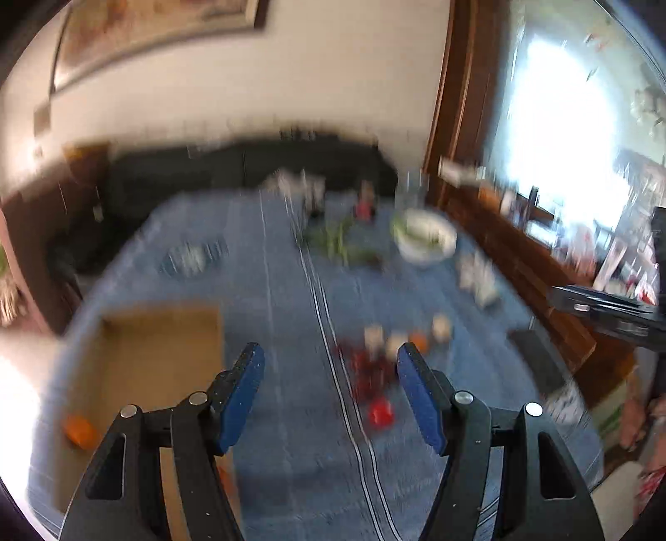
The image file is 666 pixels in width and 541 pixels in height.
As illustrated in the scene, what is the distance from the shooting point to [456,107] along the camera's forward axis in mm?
1026

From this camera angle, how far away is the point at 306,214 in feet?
2.007

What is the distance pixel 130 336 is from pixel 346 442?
33.0cm

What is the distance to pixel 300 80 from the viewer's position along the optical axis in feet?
3.920

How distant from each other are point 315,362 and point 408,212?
483mm

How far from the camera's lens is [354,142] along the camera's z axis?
1349 mm

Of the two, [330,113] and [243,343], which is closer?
[243,343]

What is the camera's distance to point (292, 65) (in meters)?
1.123

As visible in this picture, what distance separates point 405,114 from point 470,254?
4.310ft

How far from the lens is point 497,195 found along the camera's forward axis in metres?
0.842

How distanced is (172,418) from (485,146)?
1536 millimetres

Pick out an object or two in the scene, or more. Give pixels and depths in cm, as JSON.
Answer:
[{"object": "table", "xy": [287, 291], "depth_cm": 42.2}]

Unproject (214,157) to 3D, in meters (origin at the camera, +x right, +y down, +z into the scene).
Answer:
(-0.639, -0.670, 1.192)

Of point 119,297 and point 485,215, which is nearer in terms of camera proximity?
point 119,297

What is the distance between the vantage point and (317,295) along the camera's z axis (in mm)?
423

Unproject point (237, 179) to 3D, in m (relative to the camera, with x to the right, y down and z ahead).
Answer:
(-0.507, -0.541, 1.253)

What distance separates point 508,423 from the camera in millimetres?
60

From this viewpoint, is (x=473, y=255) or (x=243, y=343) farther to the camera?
(x=473, y=255)
